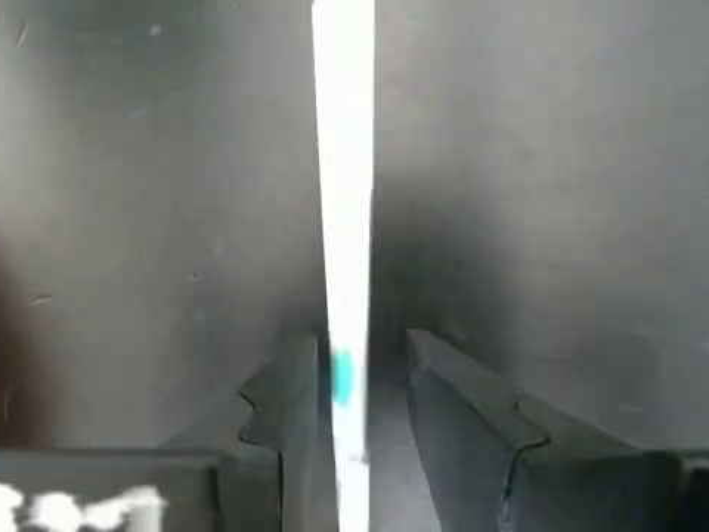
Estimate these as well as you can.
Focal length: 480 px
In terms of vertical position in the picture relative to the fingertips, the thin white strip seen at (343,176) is further up.
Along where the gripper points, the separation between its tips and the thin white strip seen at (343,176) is 2.5 cm.
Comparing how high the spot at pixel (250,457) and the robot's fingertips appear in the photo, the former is lower.
